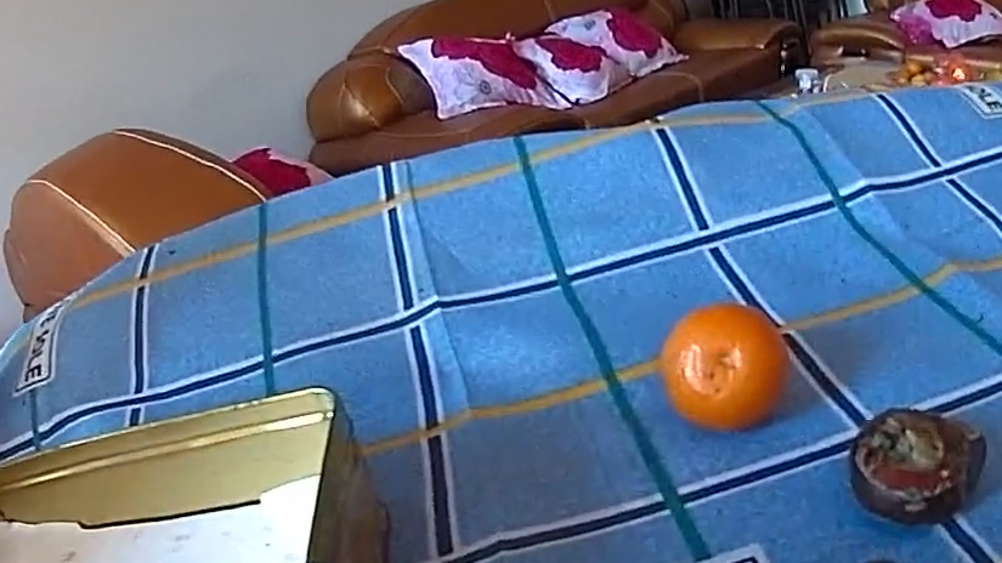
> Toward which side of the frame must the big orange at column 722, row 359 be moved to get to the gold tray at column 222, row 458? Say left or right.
Left
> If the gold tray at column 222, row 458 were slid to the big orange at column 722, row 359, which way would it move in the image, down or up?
Up
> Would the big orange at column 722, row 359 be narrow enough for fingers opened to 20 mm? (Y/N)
N
